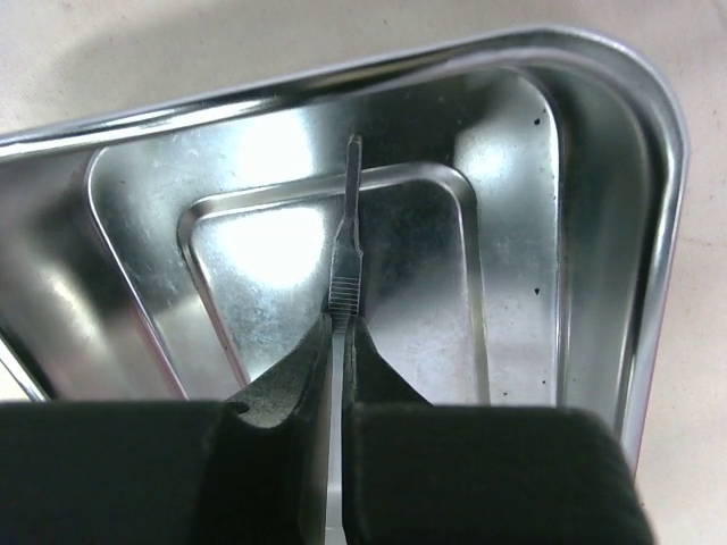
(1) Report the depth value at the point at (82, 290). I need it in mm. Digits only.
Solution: 137
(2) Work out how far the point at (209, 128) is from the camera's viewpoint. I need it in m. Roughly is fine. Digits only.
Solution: 0.12
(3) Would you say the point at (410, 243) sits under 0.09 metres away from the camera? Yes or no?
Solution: No
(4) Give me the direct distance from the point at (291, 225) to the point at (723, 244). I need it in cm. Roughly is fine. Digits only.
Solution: 13
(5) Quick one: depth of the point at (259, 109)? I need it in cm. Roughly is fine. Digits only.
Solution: 8
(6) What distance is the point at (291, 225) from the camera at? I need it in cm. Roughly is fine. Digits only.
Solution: 14
